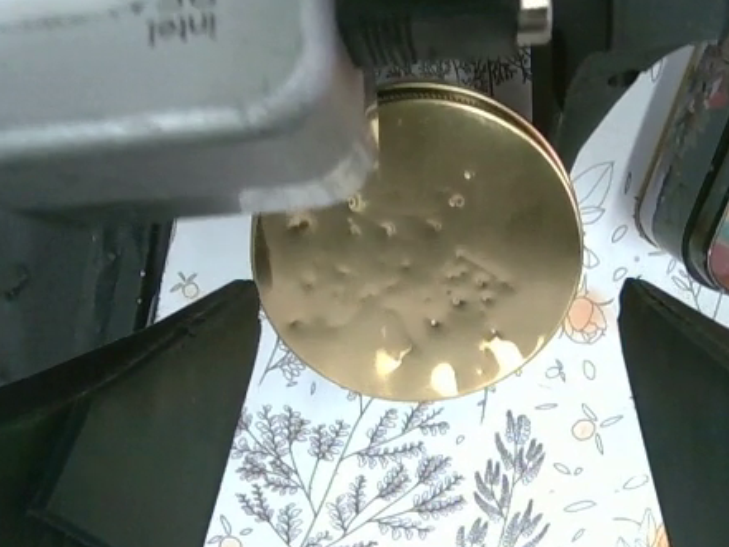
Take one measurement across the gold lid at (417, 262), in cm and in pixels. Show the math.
Actual size: about 8.2 cm
Endpoints: (314, 369), (540, 137)
Size in the image = sqrt((540 - 314)^2 + (369 - 137)^2) = 324 px
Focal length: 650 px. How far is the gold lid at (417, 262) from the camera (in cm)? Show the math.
Distance = focal length * actual size / size in the image = 650 * 8.2 / 324 = 16.5 cm
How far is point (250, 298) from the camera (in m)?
0.140
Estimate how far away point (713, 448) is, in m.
0.097
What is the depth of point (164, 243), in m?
0.231
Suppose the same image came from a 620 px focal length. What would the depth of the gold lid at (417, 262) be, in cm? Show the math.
Distance = focal length * actual size / size in the image = 620 * 8.2 / 324 = 15.7 cm
